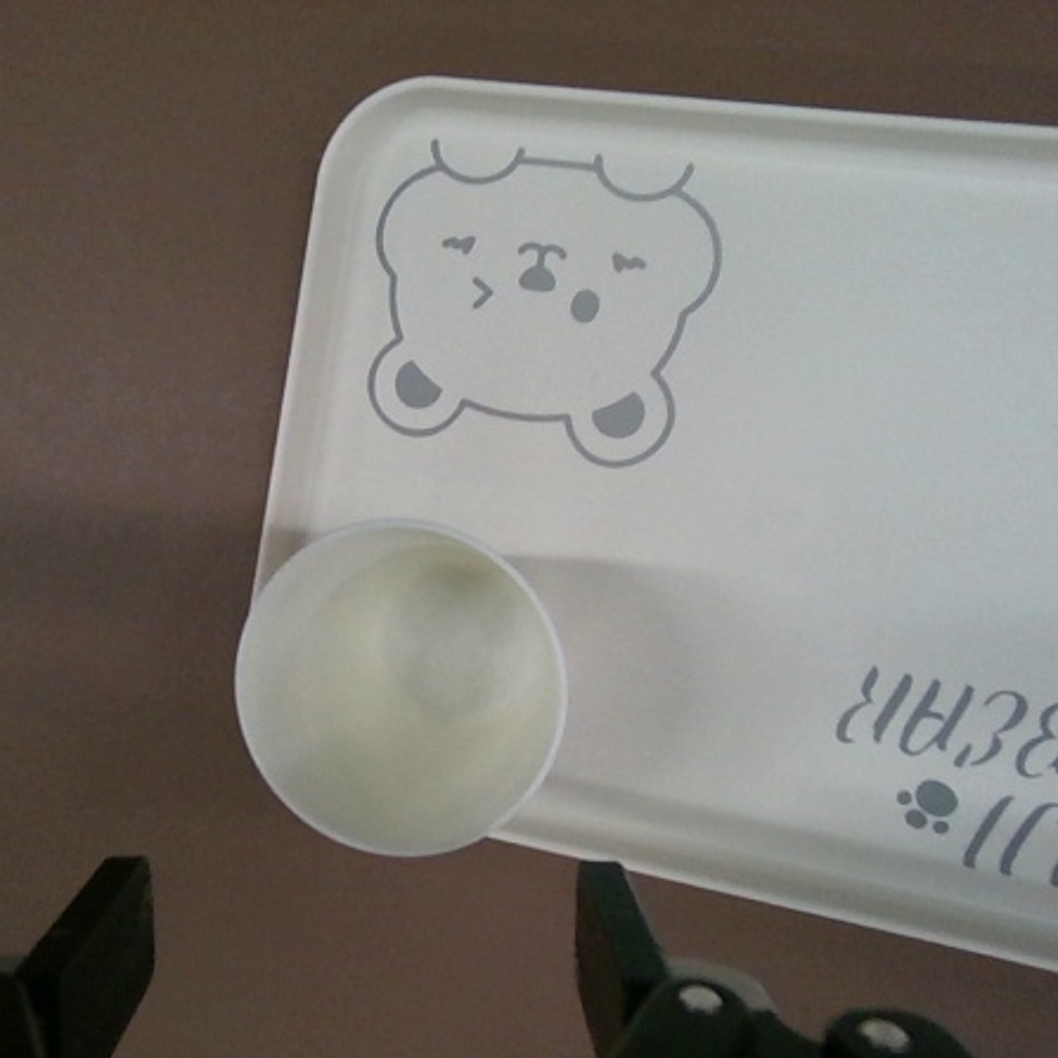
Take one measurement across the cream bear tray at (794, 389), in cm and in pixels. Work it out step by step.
Actual size ≈ 22.1 cm
Edge pixels: (705, 885), (767, 107)
Size in the image = √((767 - 705)² + (885 - 107)²) = 780 px
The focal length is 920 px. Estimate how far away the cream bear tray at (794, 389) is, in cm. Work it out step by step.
Distance = focal length · actual size / size in the image = 920 · 22.1 / 780 = 26.1 cm
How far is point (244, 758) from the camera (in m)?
0.307
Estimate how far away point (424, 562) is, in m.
0.284
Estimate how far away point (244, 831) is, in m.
0.308
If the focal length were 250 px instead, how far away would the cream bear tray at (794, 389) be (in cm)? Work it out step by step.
Distance = focal length · actual size / size in the image = 250 · 22.1 / 780 = 7.1 cm
